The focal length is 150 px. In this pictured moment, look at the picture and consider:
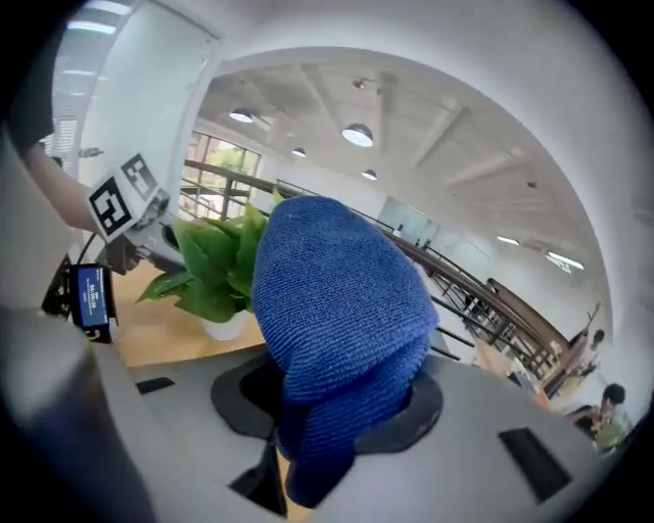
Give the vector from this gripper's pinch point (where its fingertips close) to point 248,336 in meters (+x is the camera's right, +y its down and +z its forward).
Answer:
(-0.155, 0.098, 0.177)

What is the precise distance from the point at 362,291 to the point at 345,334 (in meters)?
0.02

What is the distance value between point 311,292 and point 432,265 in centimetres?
101.6

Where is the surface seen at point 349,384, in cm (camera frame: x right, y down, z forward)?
(0.9, 5.0, 5.4)

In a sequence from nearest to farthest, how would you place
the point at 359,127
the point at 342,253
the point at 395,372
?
1. the point at 395,372
2. the point at 342,253
3. the point at 359,127

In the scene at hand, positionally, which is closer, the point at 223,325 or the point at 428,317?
the point at 428,317

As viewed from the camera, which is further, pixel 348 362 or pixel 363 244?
pixel 363 244

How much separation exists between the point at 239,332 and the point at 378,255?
309 mm

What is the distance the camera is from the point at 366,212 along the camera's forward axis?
5.16m

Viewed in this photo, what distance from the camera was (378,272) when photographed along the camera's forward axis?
73 mm

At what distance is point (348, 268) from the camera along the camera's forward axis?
0.07m

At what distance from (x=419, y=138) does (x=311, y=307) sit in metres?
4.55

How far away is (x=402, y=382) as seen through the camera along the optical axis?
2.01 inches

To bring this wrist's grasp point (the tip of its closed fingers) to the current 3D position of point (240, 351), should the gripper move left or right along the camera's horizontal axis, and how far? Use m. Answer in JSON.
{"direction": "left", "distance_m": 0.040}

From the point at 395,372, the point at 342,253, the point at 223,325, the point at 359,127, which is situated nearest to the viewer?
the point at 395,372

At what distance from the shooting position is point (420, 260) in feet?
2.84

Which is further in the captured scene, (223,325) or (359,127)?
(359,127)

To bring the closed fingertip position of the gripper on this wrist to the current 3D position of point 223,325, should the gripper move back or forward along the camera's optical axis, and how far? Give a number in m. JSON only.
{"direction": "forward", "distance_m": 0.117}

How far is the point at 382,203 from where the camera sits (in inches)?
190.63

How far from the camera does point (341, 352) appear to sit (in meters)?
0.06

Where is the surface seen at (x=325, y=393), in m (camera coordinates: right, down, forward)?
(-0.001, 0.055, 0.054)

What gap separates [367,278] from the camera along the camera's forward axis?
71 mm

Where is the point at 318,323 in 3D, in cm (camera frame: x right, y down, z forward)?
(-0.4, 2.5, 6.2)

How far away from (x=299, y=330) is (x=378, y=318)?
0.03 m

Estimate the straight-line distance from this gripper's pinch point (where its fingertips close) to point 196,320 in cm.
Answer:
29.9

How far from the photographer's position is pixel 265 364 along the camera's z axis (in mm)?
64
